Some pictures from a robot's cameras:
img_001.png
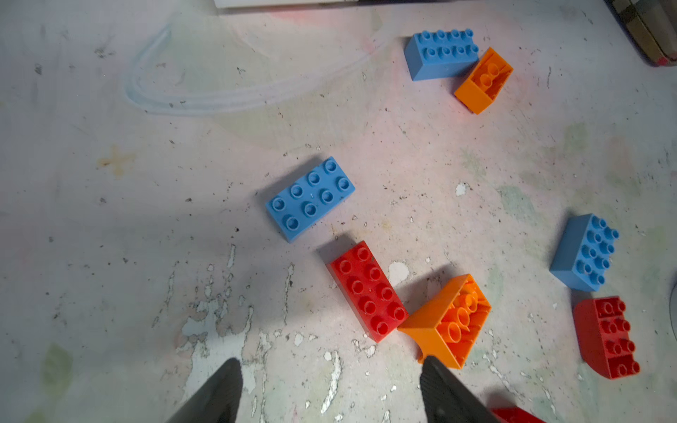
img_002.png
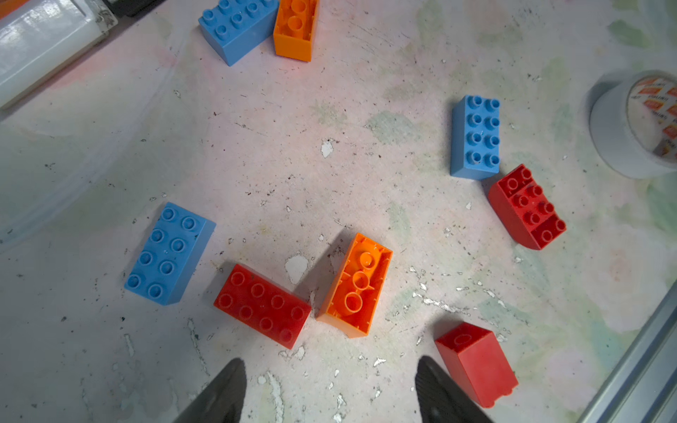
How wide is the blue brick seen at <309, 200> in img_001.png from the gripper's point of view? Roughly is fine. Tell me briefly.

Just about 3 cm.

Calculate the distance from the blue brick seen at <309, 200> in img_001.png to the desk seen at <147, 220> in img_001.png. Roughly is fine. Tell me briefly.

Best guess: 12 cm.

